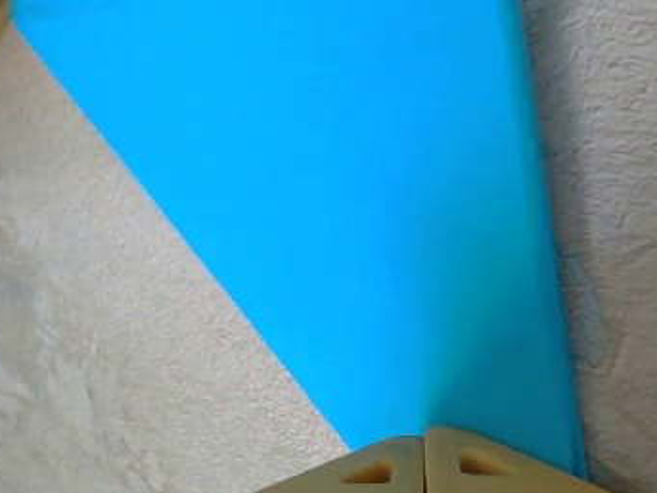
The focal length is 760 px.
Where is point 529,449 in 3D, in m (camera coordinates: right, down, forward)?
(0.022, 0.023, 0.083)

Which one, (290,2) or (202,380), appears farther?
(202,380)

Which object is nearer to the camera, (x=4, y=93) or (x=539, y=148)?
(x=539, y=148)

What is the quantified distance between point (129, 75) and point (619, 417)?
8.6 centimetres

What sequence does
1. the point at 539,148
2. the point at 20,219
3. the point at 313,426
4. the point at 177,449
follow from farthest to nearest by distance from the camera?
the point at 20,219
the point at 177,449
the point at 313,426
the point at 539,148

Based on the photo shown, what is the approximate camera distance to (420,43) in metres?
0.08

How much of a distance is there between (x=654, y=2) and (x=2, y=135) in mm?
135

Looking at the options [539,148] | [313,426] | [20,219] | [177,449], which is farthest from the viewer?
[20,219]

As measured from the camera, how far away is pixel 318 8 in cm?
8.6

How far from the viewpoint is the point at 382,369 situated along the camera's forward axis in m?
0.10

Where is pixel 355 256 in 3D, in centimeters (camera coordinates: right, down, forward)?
(0.4, 0.1, 9.4)

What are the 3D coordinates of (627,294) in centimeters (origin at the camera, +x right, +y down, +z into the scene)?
(2.9, 0.5, 7.0)

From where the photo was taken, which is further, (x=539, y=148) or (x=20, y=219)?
(x=20, y=219)

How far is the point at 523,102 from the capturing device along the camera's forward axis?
2.79 inches

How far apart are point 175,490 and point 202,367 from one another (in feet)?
0.11

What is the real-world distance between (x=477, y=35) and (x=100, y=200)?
86 millimetres

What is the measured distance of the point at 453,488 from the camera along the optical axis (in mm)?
76

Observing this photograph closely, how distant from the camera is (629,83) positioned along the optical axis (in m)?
0.06

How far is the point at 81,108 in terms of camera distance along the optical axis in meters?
0.13

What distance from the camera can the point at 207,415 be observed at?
133mm

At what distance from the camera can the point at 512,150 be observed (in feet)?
0.24
